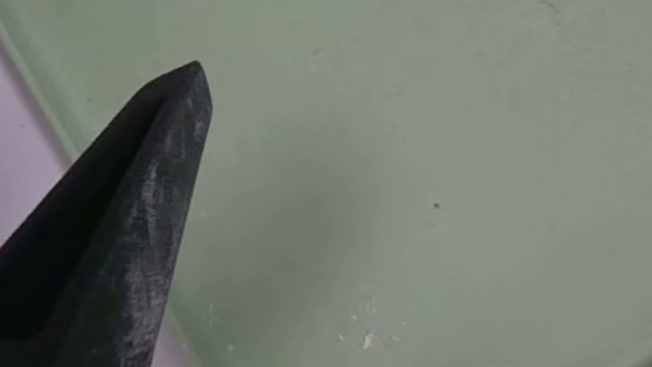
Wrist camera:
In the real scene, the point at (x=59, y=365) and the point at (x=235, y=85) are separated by 19.9 centimetres, point to point.
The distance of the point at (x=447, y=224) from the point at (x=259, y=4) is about 9.7 centimetres.
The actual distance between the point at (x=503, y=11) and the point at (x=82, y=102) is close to 14.2 centimetres.
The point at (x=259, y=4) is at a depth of 27.3 centimetres.
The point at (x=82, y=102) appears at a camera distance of 27.3 centimetres.
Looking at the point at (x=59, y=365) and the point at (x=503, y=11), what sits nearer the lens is the point at (x=59, y=365).
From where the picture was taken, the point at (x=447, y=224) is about 26.1 centimetres away.
